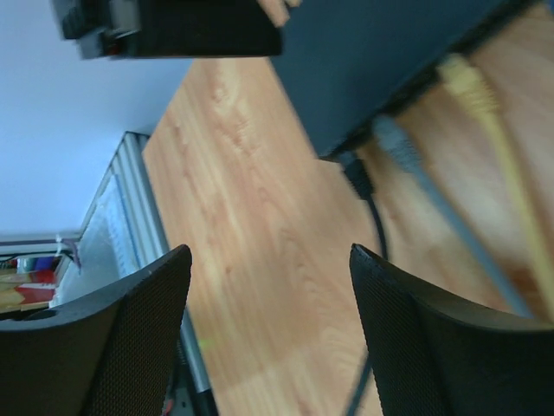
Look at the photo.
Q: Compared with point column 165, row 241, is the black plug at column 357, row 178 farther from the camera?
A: No.
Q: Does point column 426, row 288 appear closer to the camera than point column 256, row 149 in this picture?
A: Yes.
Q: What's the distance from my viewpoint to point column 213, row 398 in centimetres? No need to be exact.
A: Around 33cm.
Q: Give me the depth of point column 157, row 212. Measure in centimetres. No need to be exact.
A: Around 42cm.
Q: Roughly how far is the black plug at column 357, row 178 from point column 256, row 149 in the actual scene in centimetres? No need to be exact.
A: Around 11cm.
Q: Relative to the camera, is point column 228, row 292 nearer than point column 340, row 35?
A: No.
